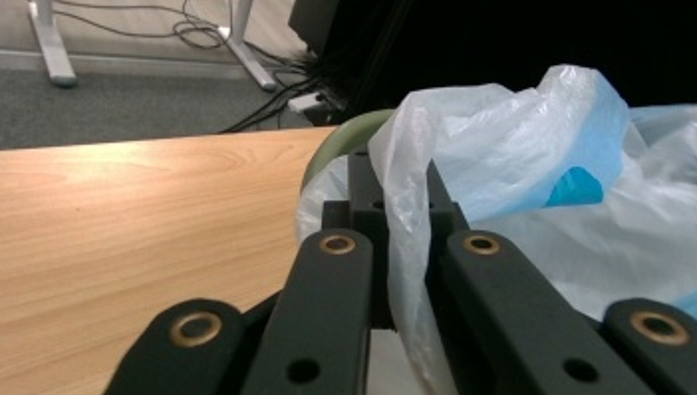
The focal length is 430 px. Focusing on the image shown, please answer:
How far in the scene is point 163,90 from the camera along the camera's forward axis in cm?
160.0

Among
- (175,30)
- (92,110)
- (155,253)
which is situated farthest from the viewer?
(175,30)

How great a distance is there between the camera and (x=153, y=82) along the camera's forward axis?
1616mm

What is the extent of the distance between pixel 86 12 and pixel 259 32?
2.677 ft

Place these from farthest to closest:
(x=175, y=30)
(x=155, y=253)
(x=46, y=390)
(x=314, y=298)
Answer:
(x=175, y=30) > (x=155, y=253) > (x=46, y=390) > (x=314, y=298)

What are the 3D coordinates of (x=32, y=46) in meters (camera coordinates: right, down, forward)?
(-1.070, -0.513, 1.471)

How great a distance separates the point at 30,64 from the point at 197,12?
94.2 cm

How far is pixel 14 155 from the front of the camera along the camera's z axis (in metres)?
0.36

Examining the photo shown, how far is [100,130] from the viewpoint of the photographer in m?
1.33

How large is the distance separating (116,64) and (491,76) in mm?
1343

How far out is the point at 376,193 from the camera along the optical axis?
0.301 ft

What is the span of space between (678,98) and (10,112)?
177.7cm

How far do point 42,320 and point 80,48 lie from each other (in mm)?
1645

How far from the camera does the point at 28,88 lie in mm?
1337

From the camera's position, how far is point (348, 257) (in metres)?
0.07

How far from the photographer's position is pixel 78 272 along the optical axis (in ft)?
1.02

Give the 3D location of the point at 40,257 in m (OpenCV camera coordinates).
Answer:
(-0.217, 0.042, 0.308)

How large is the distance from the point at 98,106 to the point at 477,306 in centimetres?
160.3

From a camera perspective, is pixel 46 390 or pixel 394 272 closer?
pixel 394 272

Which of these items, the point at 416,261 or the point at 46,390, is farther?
the point at 46,390

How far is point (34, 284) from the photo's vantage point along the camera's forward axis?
0.29 metres

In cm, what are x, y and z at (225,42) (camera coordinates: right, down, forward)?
(-58.2, -73.5, 204.5)

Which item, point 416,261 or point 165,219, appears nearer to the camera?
point 416,261
